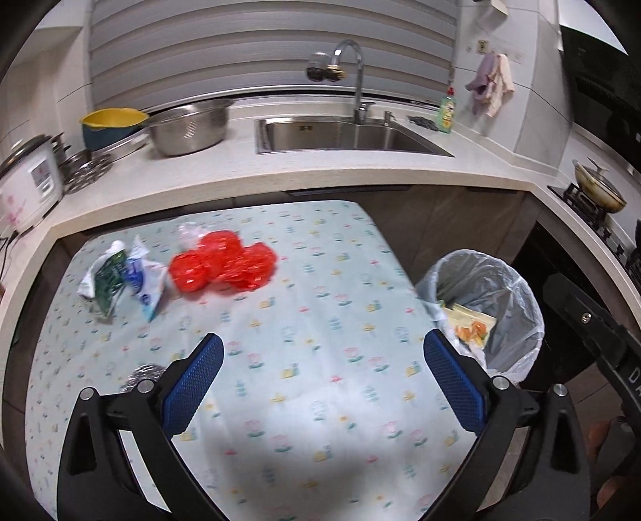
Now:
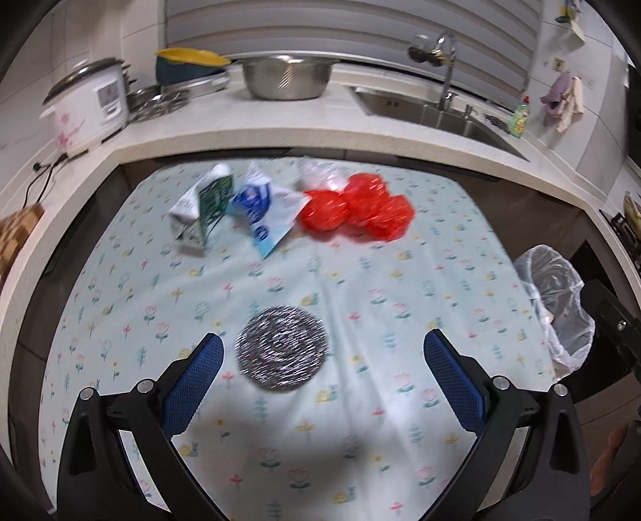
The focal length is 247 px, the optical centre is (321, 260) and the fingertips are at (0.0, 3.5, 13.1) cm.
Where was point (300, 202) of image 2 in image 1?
[162, 272]
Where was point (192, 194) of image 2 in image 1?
[88, 277]
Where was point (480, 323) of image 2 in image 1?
[350, 364]
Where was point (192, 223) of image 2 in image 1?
[92, 301]
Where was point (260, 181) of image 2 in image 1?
[138, 256]
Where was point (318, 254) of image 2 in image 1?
[189, 313]
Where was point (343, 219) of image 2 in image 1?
[202, 279]
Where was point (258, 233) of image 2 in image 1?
[143, 300]
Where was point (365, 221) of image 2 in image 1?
[217, 278]
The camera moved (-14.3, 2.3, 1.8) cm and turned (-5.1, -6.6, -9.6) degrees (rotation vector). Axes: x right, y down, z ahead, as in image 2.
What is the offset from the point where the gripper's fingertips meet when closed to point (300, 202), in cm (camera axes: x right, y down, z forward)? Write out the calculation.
In image 1: (162, 272)
Lens distortion: too large to triangulate
Depth: about 26.7 cm
Right of the camera = (x - centre x) * depth / focal length = (300 - 321) * 26.7 / 247 = -2.3 cm
Down from the camera = (y - centre y) * depth / focal length = (202 - 260) * 26.7 / 247 = -6.3 cm
From the fingertips = (right, down, depth) - fingertips = (-2.3, -6.3, 26.7) - (0.0, 3.5, 13.1) = (-2.3, -9.8, 13.6) cm
Between the fingers? no
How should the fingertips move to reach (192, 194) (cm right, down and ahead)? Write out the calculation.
In image 1: (88, 277)
Lens distortion: too large to triangulate
Depth: about 23.4 cm
Right of the camera: about -13.9 cm
Down from the camera: about -7.0 cm
From the fingertips = (right, down, depth) - fingertips = (-13.9, -7.0, 23.4) - (0.0, 3.5, 13.1) = (-13.9, -10.5, 10.3) cm
Between the fingers? no
